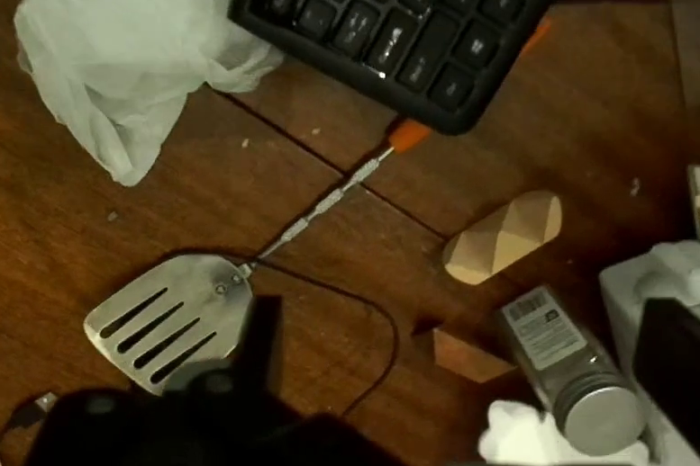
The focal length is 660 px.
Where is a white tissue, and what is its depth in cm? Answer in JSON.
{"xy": [130, 36], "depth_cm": 32.6}
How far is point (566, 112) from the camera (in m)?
0.377
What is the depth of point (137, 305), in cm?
39.2
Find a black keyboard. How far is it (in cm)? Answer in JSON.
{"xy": [397, 2], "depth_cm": 32.4}
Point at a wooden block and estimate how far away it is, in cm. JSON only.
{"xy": [513, 231], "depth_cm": 38.1}
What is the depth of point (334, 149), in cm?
37.6
